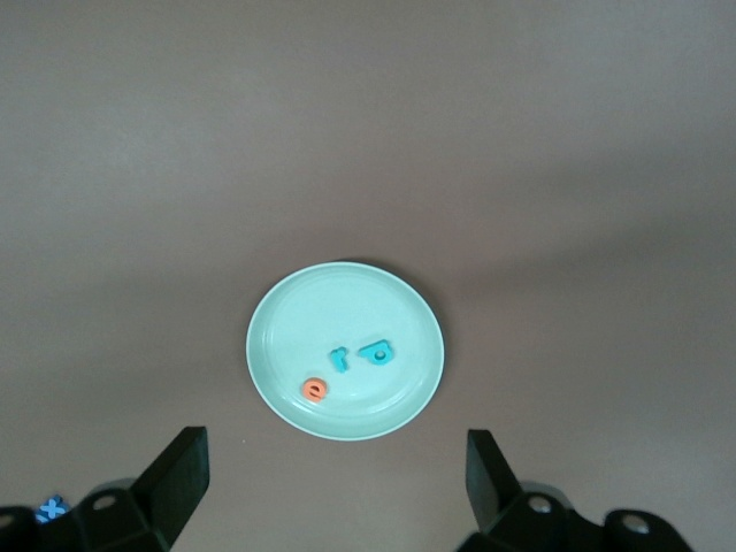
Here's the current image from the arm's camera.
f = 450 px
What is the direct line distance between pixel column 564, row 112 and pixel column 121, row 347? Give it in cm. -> About 50.2 cm.
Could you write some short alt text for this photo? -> A round, pale turquoise plate holding three small colorful pieces sits on a plain surface in front of a gripper's two dark fingers.
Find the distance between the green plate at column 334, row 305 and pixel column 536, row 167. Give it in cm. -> Close to 23.3 cm.
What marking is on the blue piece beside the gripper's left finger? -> A lighter blue cross or X shape
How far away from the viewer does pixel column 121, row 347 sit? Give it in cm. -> I'd estimate 48.0 cm.
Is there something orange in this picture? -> Yes, there is.
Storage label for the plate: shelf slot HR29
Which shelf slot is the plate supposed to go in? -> The plate goes in shelf slot HR29.
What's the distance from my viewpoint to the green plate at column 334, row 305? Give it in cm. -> The green plate at column 334, row 305 sits about 45.0 cm away.
